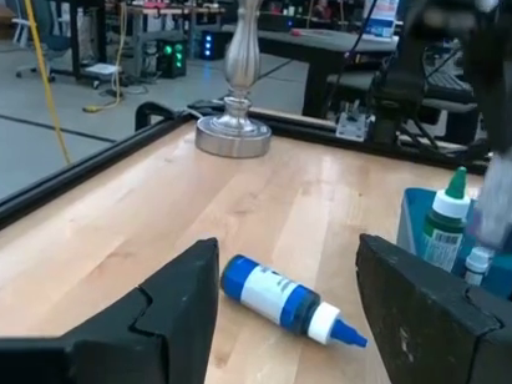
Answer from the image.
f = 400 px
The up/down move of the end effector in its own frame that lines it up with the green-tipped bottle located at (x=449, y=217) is 0.09 m down.
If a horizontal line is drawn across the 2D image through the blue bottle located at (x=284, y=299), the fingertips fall above it.
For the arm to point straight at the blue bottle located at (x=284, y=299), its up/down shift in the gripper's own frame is 0.13 m down.
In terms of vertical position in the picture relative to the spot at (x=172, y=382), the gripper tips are further up.
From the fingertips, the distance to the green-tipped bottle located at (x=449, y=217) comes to 0.27 m.
